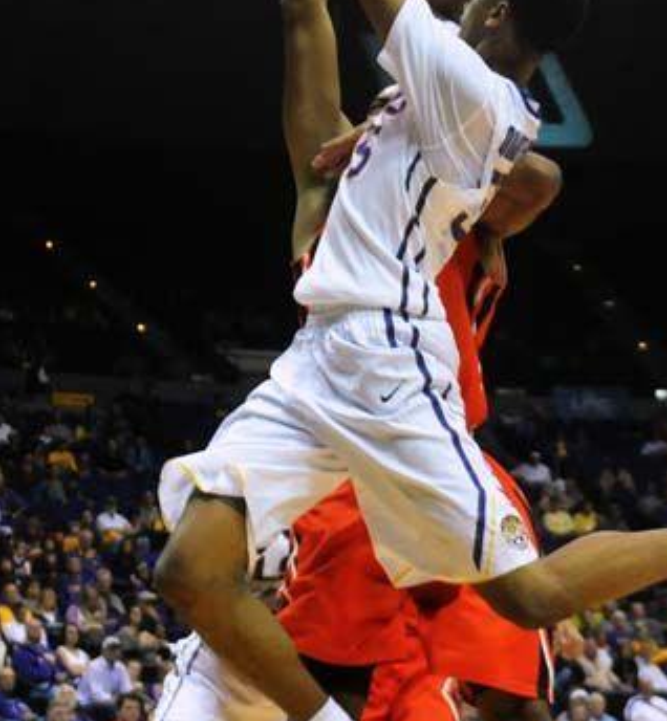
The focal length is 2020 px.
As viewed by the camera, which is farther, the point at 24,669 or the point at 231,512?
the point at 24,669

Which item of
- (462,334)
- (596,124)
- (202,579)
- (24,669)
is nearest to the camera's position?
(202,579)

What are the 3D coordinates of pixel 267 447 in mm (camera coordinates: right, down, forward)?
(-137, 180, 4203)

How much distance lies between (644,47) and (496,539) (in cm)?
2093

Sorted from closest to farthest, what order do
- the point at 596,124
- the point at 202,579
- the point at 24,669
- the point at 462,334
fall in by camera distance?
the point at 202,579
the point at 462,334
the point at 24,669
the point at 596,124

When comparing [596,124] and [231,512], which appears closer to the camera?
[231,512]

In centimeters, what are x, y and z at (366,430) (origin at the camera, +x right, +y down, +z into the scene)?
(6, 14, 410)

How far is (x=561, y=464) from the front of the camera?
2480 cm

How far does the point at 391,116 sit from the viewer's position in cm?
438

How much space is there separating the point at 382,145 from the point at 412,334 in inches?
17.4

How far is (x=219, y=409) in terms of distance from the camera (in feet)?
81.1

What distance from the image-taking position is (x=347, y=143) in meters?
4.50

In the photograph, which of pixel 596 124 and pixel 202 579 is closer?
pixel 202 579

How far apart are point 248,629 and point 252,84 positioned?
2024cm

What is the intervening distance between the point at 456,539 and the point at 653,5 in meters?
20.5

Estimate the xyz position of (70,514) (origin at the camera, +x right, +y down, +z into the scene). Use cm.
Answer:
(-261, 153, 2006)

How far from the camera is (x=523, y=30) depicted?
4.44 meters

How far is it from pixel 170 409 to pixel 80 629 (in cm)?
899

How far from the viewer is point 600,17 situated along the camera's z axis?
23.8 meters

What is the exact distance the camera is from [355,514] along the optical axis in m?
5.61

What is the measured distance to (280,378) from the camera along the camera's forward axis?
14.1 ft

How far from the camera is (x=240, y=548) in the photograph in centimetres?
417

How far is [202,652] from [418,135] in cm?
286
